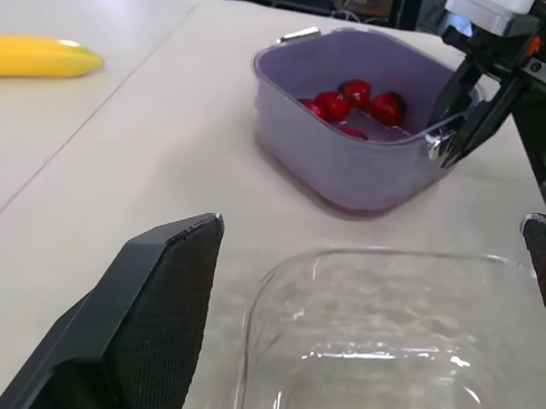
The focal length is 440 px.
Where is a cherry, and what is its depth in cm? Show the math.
Location: (388, 108)
Opposite edges: (374, 101), (404, 116)
Apparent span = √((404 - 374)² + (116 - 101)²) = 34 px
Actual span ≈ 3.0 cm
Distance from the camera = focal length · actual span / apparent span = 440 · 3.0 / 34 = 38.8 cm
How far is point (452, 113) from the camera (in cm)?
31.1
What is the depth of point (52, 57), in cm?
38.6
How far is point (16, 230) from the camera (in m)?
0.267
